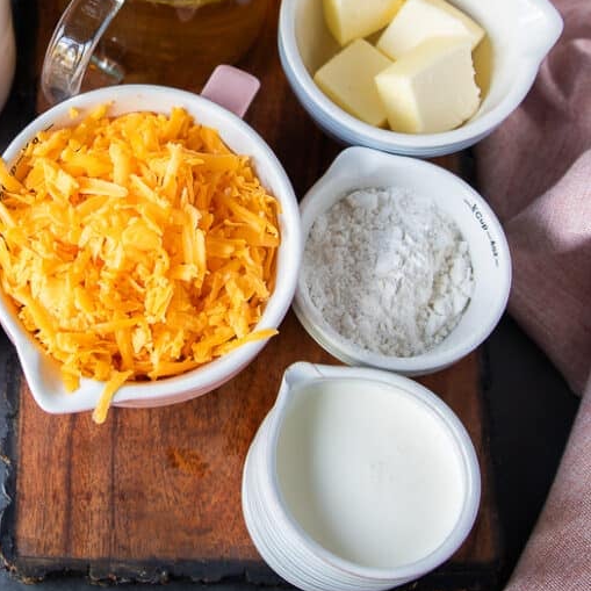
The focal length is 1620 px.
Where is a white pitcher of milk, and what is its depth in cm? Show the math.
Position in the image: (358, 482)
Edges: (242, 491), (478, 470)
Apparent span = √((478 - 242)² + (491 - 470)²) = 237 px
Real span ≈ 8.2 cm
Depth = focal length · real span / apparent span = 1620 · 8.2 / 237 = 56.1 cm
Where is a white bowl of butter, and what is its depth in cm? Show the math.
Position in the image: (434, 69)
Edges: (279, 29), (555, 41)
Apparent span = √((555 - 279)² + (41 - 29)²) = 276 px
Real span ≈ 10.7 cm
Depth = focal length · real span / apparent span = 1620 · 10.7 / 276 = 62.8 cm
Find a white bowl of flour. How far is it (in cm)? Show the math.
Position in the image: (398, 264)
Edges: (336, 159), (456, 359)
Apparent span = √((456 - 336)² + (359 - 159)²) = 233 px
Real span ≈ 8.5 cm
Depth = focal length · real span / apparent span = 1620 · 8.5 / 233 = 59.1 cm
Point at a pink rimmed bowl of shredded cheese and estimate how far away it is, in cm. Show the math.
Position in the image: (148, 228)
Edges: (81, 409), (224, 67)
Apparent span = √((224 - 81)² + (409 - 67)²) = 371 px
Real span ≈ 12.6 cm
Depth = focal length · real span / apparent span = 1620 · 12.6 / 371 = 55.0 cm
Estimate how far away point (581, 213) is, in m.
0.615
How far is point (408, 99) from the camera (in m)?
0.602
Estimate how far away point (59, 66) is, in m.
0.585
